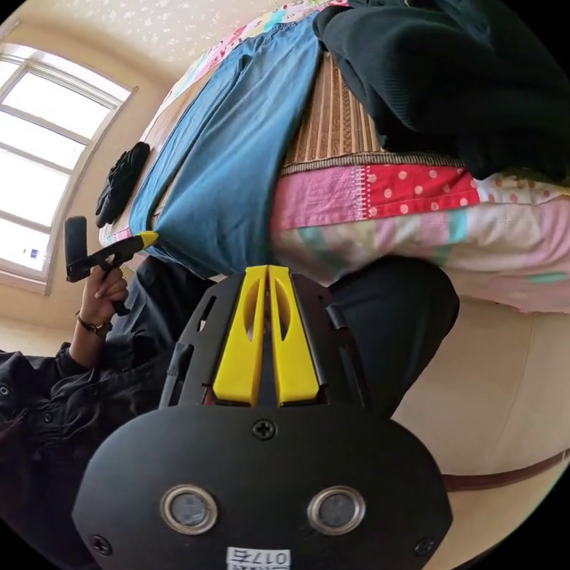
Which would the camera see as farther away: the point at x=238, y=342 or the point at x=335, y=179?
the point at x=335, y=179
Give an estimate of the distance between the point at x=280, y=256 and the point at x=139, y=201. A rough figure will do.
approximately 41 cm
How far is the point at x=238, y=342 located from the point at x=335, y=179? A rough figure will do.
approximately 15 cm
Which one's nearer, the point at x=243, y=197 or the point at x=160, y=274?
the point at x=243, y=197
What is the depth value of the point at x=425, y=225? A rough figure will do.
approximately 13 cm
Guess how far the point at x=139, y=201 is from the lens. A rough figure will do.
approximately 38 cm
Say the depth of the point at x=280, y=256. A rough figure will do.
approximately 24 cm
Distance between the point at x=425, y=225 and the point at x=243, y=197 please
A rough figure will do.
approximately 17 cm
